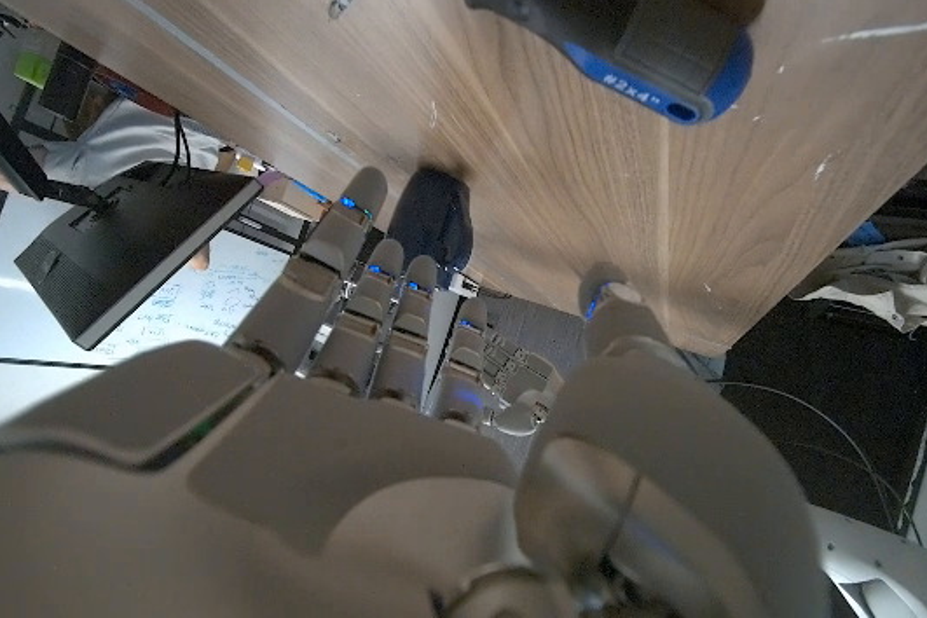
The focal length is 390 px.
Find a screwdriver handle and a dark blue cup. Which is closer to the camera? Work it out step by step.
Screwdriver handle: pixel (648, 41), depth ≈ 13.2 cm
Dark blue cup: pixel (435, 210), depth ≈ 38.7 cm
Depths: 13.2 < 38.7
Closer to the camera: screwdriver handle
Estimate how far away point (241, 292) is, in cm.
219.9
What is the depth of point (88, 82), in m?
0.491
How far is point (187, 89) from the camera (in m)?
0.434
